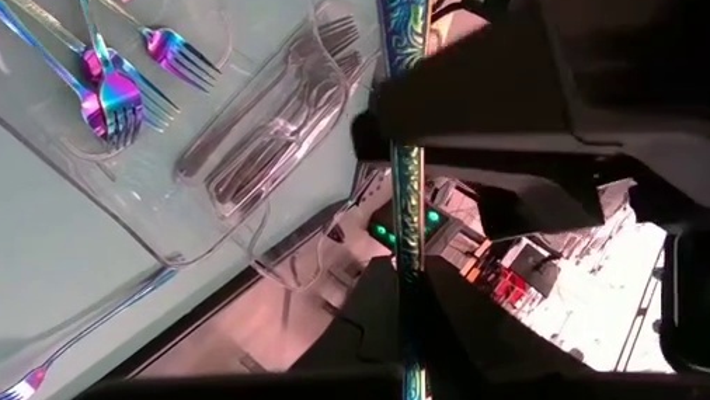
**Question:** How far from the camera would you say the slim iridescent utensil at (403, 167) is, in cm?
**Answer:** 9.4 cm.

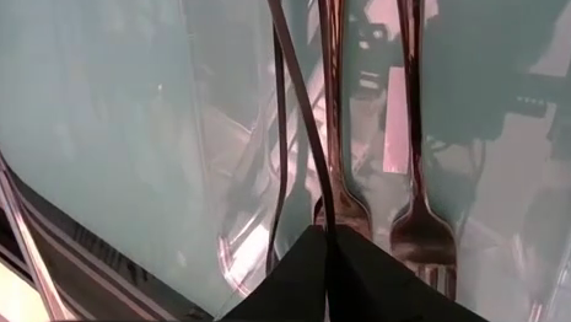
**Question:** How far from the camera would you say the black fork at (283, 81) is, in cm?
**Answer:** 15.4 cm.

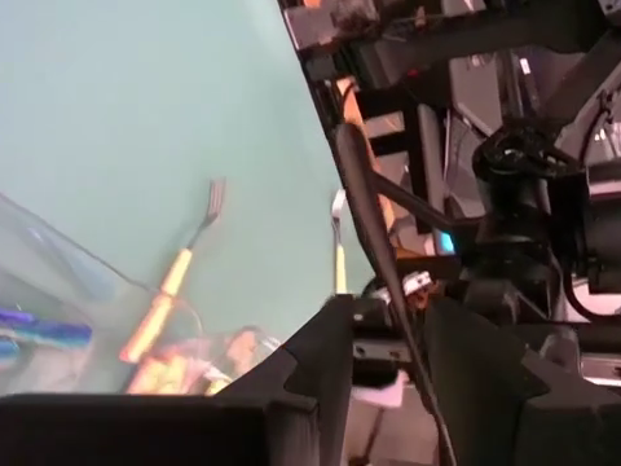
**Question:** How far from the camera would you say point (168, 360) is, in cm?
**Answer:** 39.7 cm.

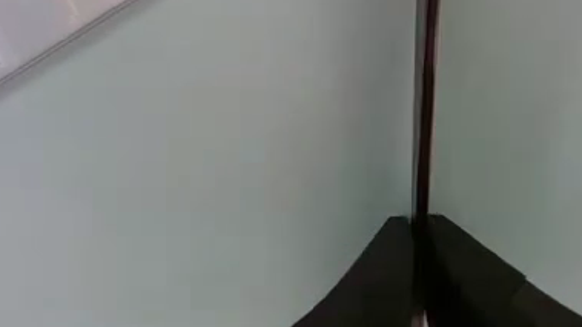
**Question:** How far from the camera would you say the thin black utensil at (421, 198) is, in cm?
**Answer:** 10.1 cm.

